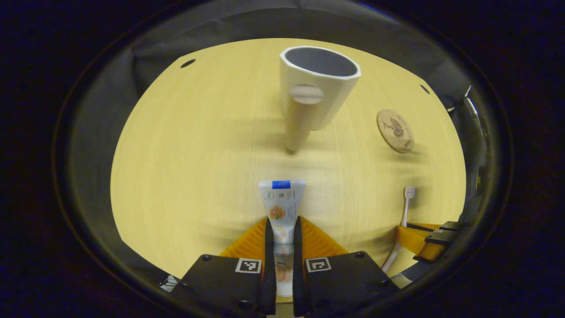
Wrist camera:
**Seen from the camera, which is farther off, the spot at (236, 220) or the spot at (240, 146)?**
The spot at (240, 146)

**Which is farther out, the spot at (263, 140) or the spot at (315, 236)?**
The spot at (263, 140)

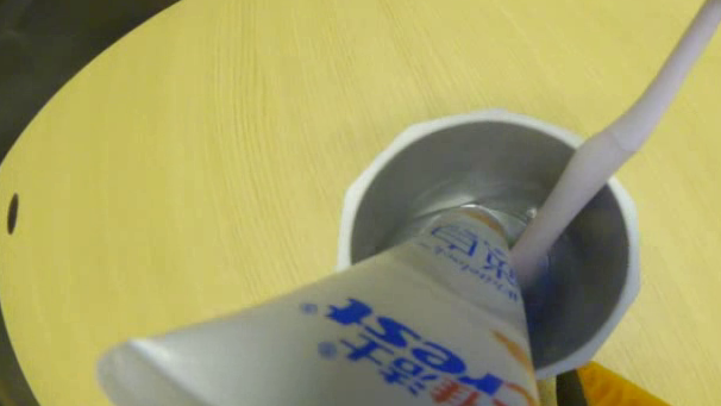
**Seen from the camera, which is farther off, the spot at (213, 213) or the spot at (564, 80)?**
The spot at (213, 213)

**Which is farther out, the spot at (463, 87) or the spot at (273, 54)?**
The spot at (273, 54)

